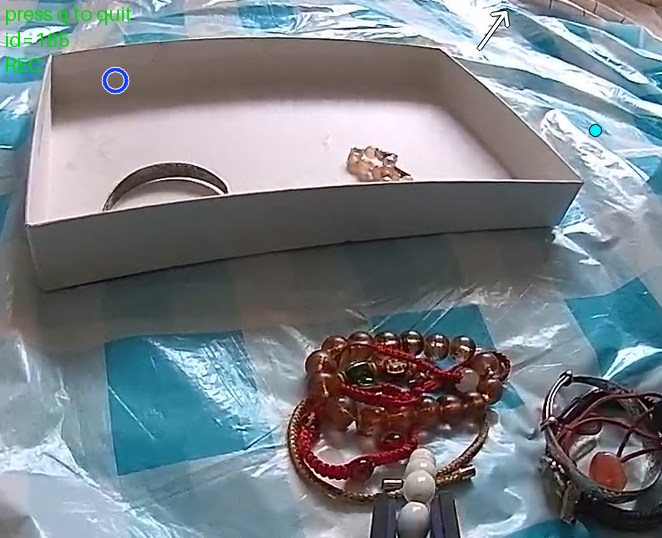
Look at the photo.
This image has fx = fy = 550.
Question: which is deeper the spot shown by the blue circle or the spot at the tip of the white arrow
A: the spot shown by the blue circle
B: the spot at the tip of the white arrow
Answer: B

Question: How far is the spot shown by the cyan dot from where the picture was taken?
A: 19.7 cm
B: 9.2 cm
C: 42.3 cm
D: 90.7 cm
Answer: C

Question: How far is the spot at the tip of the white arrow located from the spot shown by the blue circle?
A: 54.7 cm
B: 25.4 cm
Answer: A

